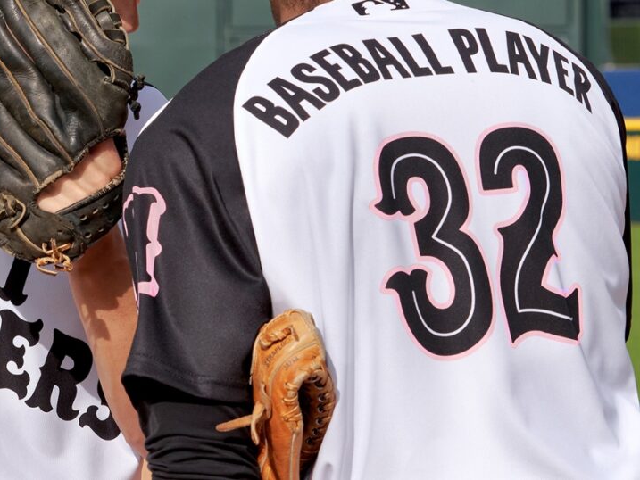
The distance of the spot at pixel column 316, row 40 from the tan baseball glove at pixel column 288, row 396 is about 0.42 m.
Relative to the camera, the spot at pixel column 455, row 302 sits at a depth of 1.93 m.
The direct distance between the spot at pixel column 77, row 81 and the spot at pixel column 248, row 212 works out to 0.28 m.
